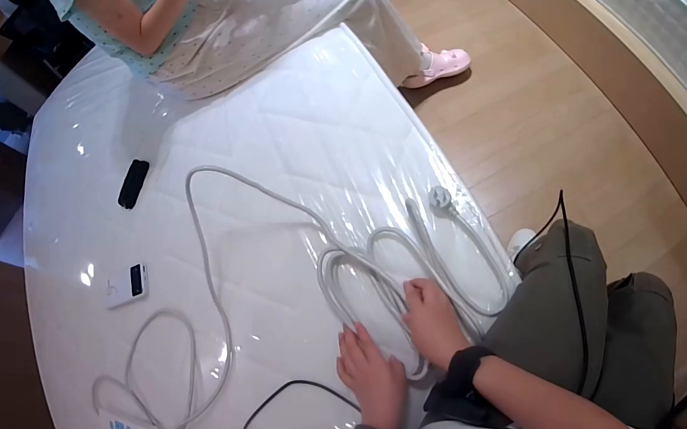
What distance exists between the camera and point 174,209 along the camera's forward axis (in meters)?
0.697

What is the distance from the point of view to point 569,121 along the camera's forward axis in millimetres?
989

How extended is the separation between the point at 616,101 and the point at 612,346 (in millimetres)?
881

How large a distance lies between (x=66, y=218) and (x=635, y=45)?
1656 millimetres

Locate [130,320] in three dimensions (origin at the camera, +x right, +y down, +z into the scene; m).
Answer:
(-0.438, 0.206, 0.657)

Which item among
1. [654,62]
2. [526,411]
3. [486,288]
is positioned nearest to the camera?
[526,411]

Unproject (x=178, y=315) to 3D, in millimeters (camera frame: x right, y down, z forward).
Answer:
(-304, 178, 626)

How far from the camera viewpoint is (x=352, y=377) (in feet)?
1.576

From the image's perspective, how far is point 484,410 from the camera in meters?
0.368

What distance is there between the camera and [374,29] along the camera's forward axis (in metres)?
0.812

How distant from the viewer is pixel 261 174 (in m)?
0.647

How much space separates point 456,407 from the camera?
38.6cm

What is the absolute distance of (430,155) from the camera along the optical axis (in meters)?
0.586

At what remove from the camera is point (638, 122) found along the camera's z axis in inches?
33.55

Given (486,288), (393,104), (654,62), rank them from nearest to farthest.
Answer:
(486,288)
(393,104)
(654,62)

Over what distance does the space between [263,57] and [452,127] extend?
0.647 m

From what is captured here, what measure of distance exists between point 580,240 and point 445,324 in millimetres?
219

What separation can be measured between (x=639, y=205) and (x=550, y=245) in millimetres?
662

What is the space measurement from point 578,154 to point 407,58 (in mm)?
577

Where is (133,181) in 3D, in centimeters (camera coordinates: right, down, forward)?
(-47.2, -7.6, 74.9)

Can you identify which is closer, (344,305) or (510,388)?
(510,388)

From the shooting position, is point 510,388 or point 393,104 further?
point 393,104
